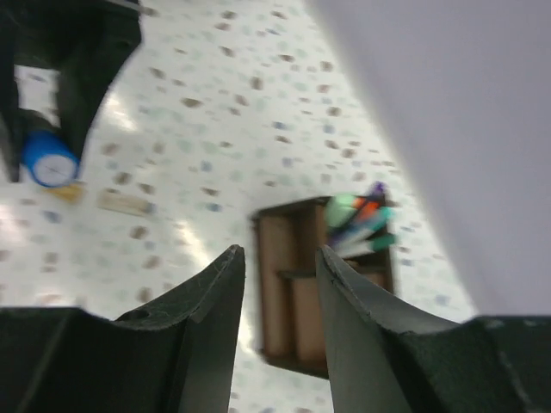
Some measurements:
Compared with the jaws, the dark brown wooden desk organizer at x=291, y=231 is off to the right.
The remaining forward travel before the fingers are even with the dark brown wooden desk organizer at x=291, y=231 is 18cm.
